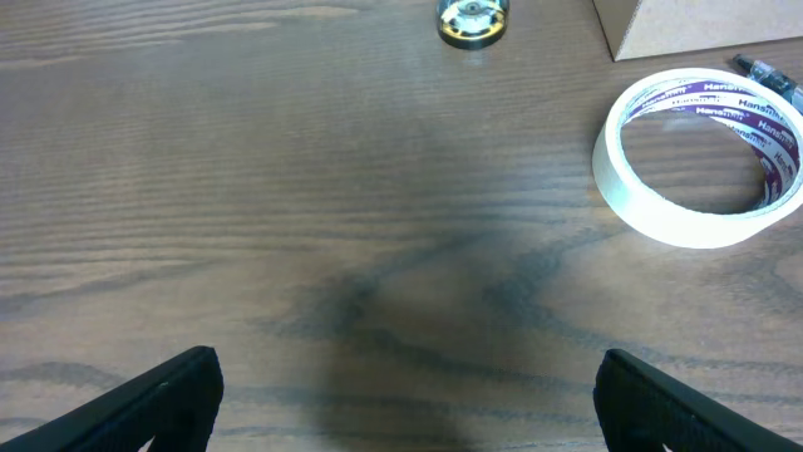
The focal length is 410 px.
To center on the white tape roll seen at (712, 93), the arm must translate right.
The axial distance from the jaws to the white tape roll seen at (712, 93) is 14.7 cm.
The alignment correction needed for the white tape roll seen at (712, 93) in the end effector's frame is 15.9 cm to the right and 4.2 cm up.
